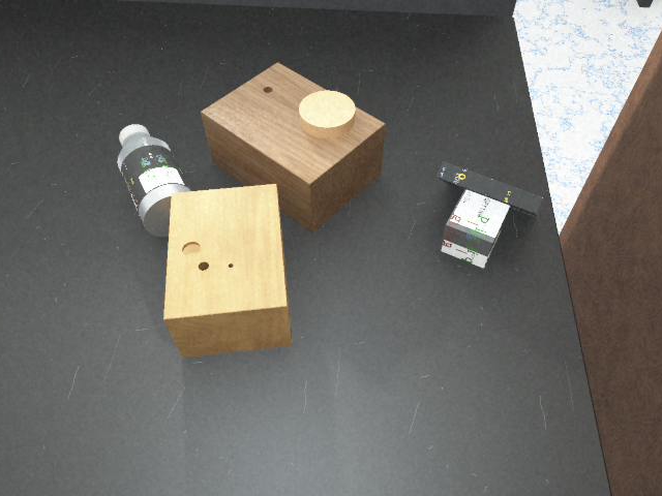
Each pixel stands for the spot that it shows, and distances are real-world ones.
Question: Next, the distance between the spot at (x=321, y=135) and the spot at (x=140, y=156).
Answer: ~0.172 m

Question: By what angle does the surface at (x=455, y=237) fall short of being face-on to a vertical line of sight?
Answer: ~90°

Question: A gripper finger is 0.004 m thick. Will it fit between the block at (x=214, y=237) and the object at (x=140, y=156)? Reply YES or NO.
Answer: YES

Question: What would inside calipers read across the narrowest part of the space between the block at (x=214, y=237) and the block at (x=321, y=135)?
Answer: ~0.015 m

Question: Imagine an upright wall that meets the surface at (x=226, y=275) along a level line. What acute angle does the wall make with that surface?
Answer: ~90°

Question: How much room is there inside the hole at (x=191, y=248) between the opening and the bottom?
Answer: ~0.003 m

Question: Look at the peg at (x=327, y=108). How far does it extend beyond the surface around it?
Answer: ~0.014 m

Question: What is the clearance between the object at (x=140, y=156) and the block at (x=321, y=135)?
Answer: ~0.037 m

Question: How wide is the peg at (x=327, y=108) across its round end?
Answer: ~0.053 m

